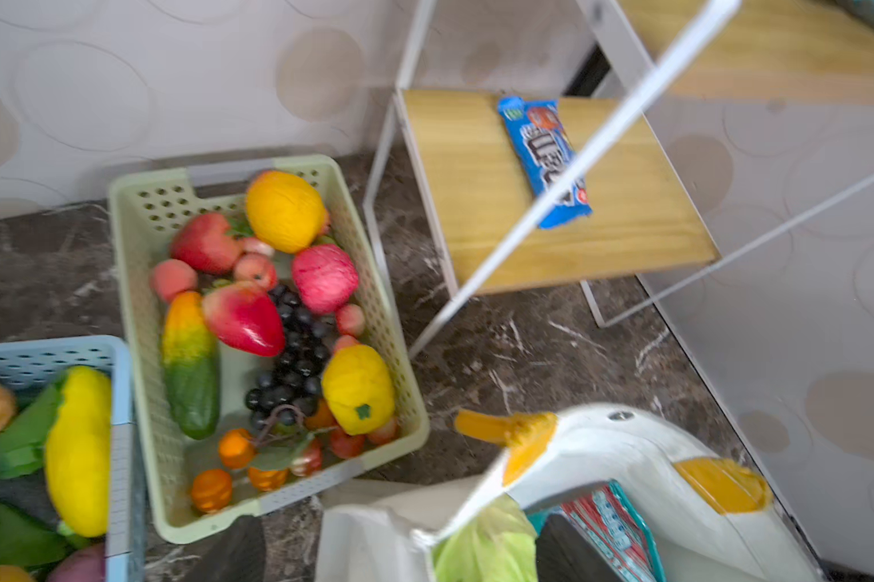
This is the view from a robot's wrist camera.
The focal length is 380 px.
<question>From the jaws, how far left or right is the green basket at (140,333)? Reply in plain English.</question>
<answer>Something like 20.5cm left.</answer>
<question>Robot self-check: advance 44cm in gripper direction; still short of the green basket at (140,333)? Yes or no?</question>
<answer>no</answer>
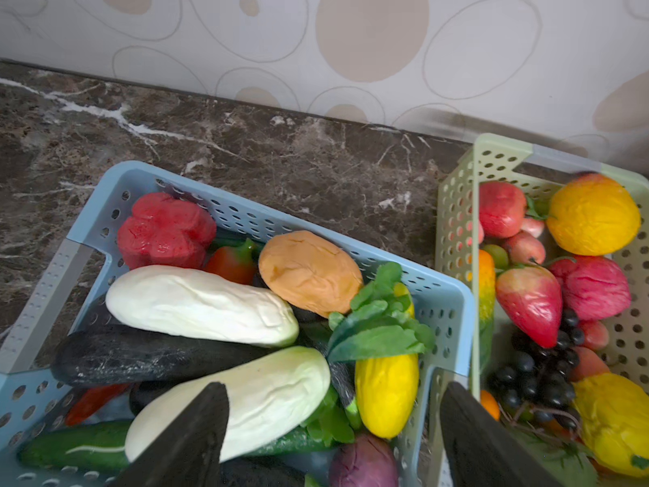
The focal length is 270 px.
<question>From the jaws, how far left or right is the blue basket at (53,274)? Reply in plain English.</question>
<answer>Something like 17.9cm left.</answer>
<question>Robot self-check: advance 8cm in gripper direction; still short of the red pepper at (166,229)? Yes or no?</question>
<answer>yes</answer>
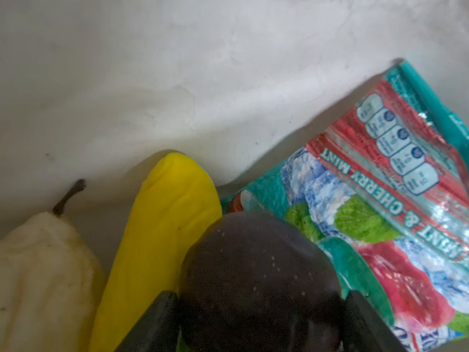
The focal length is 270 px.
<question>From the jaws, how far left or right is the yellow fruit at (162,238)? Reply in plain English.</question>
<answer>Something like 3.4cm left.</answer>
